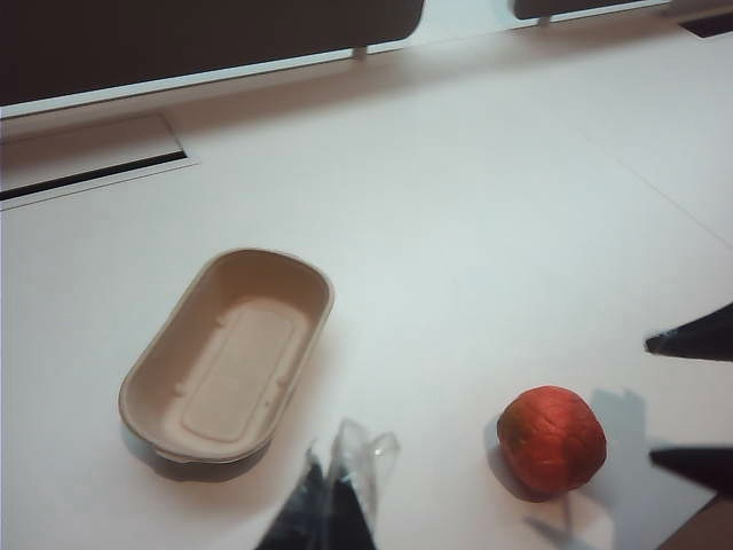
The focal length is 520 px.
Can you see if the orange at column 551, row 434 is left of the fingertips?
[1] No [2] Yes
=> [1]
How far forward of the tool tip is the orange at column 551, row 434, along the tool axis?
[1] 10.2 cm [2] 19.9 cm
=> [2]
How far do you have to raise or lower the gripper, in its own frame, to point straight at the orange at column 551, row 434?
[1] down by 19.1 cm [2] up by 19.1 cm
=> [1]
